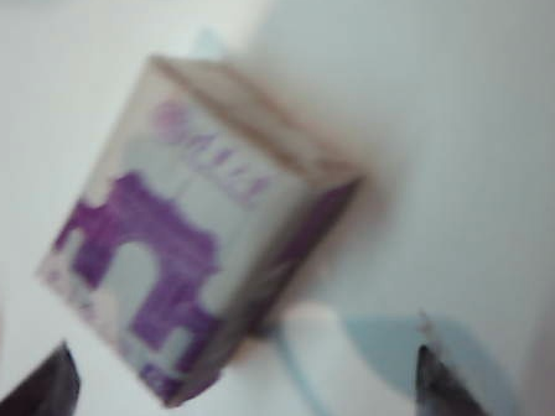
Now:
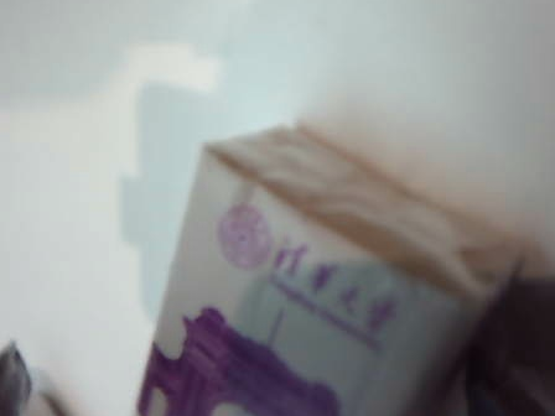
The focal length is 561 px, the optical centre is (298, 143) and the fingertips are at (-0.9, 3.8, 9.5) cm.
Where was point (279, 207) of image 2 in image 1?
[200, 108]
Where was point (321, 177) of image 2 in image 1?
[234, 97]
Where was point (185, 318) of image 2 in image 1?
[111, 178]
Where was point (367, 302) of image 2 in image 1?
[248, 178]
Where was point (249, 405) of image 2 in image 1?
[151, 244]
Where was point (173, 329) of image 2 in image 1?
[100, 185]
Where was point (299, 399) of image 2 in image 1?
[190, 242]
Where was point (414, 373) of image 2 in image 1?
[271, 227]
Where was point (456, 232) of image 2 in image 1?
[320, 150]
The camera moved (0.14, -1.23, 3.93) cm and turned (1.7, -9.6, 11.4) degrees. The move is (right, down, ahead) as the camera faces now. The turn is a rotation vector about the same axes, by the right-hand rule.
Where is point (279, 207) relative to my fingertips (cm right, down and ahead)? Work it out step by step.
Same point in image 1: (200, 108)
Lens distortion: small
Corrected for the turn = (200, 108) rotated by (-1.7, 9.6, -11.4) degrees = (291, 136)
Shift in y = 136 - 207 = -71 px
Pixels from centre = 136 - 143 = -7 px
Depth = (focal length * move down - pixels from centre * move ahead) / shift = (561 * (-1.23) - (-7) * 3.93) / (-71) = (-690.03 - (-27.51)) / (-71) = -662.52 / (-71) = 9.3 cm
Right of the camera = (x - centre x) * depth / focal length = (279 - 298) * 9.3 / 561 = -0.3 cm
Down from the camera = (y - centre y) * depth / focal length = (207 - 143) * 9.3 / 561 = 1.1 cm
From the fingertips = (right, down, depth) - fingertips = (-0.3, 1.1, 9.3) - (-0.9, 3.8, 9.5) = (0.6, -2.7, -0.2) cm
Would closing now pinch that exact spot? no
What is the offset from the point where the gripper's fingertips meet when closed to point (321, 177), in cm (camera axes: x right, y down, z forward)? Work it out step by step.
Same point in image 1: (234, 97)
Lens distortion: small
Corrected for the turn = (234, 97) rotated by (-1.7, 9.6, -11.4) degrees = (322, 118)
Shift in y = 118 - 177 = -59 px
Pixels from centre = 118 - 143 = -25 px
Depth = (focal length * move down - pixels from centre * move ahead) / shift = (561 * (-1.23) - (-25) * 3.93) / (-59) = (-690.03 - (-98.25)) / (-59) = -591.78 / (-59) = 10.0 cm
Right of the camera = (x - centre x) * depth / focal length = (321 - 298) * 10.0 / 561 = 0.4 cm
Down from the camera = (y - centre y) * depth / focal length = (177 - 143) * 10.0 / 561 = 0.6 cm
From the fingertips = (right, down, depth) - fingertips = (0.4, 0.6, 10.0) - (-0.9, 3.8, 9.5) = (1.3, -3.2, 0.5) cm
Would closing now pinch that exact spot? no
